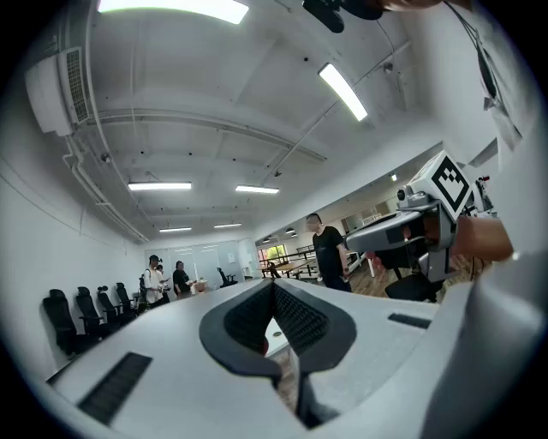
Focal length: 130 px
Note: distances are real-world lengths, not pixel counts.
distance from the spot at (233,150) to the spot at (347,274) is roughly 3.13 meters
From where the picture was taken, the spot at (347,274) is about 1.35 meters away.
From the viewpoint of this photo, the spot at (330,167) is 3.33 meters away.
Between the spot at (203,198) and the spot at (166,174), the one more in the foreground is the spot at (166,174).
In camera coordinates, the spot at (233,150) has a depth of 2.67 meters.
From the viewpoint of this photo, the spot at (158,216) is 3.94 meters away.
